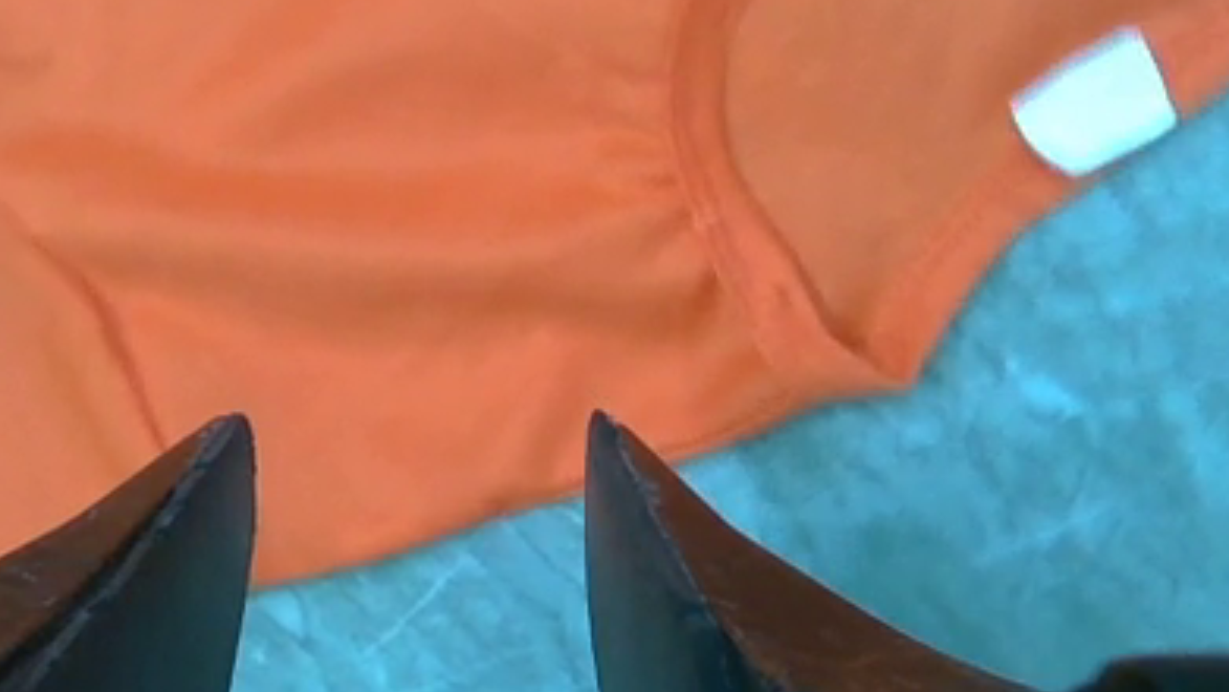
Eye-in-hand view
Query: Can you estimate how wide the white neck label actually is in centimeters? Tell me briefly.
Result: Edge to edge, the white neck label spans 2.6 cm.
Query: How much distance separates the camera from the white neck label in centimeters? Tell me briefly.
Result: Seen from the camera, the white neck label lies at a depth of 23.4 cm.
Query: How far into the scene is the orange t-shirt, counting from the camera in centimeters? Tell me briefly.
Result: The orange t-shirt sits 26.0 cm from the camera.
